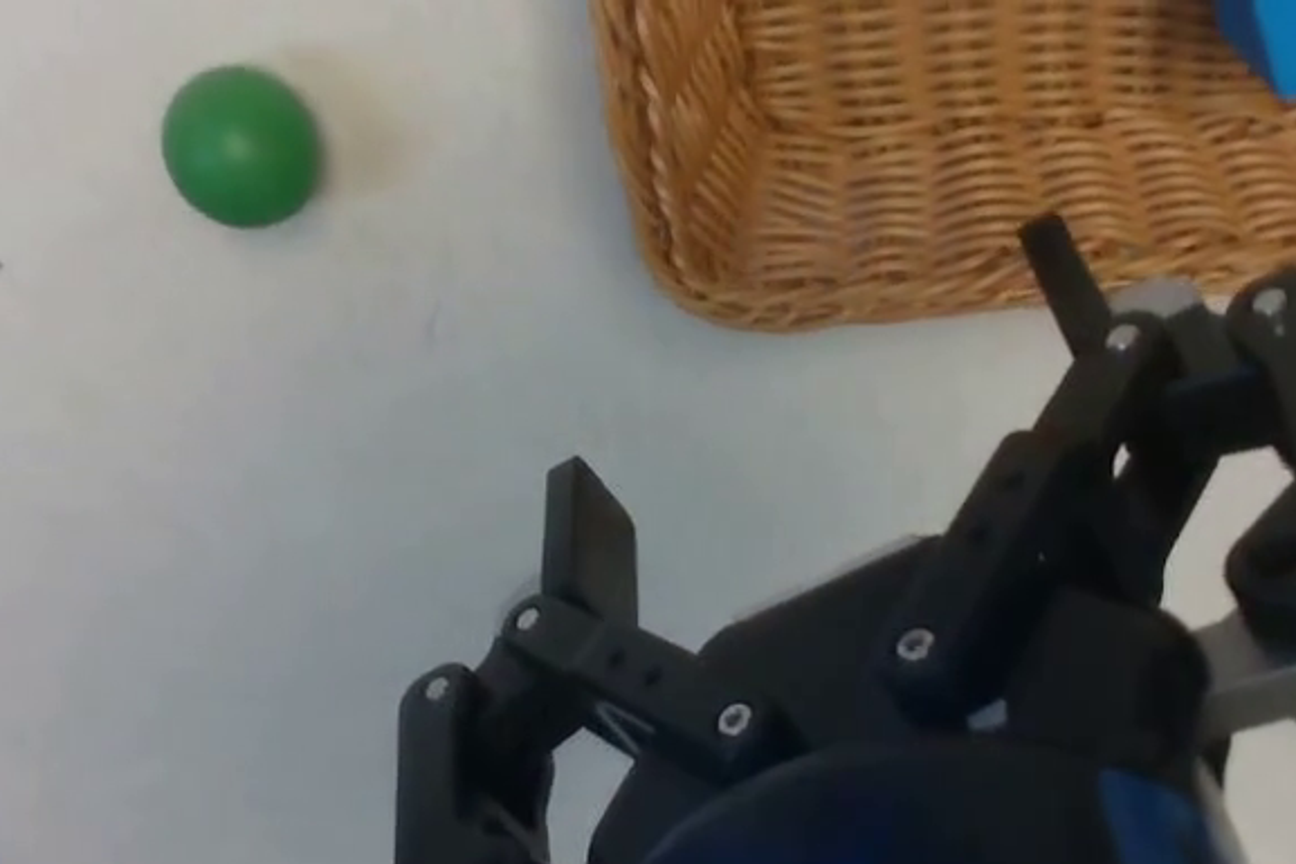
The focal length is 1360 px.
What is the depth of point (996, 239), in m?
0.375
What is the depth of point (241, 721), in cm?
57.0
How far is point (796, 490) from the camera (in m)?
0.486
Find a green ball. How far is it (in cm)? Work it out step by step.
Location: (243, 146)
Endpoints: (243, 66), (243, 227)
Apparent size = 227 - 66 = 161 px
Actual size ≈ 4.3 cm
Depth = focal length × actual size / apparent size = 1360 × 4.3 / 161 = 36.3 cm
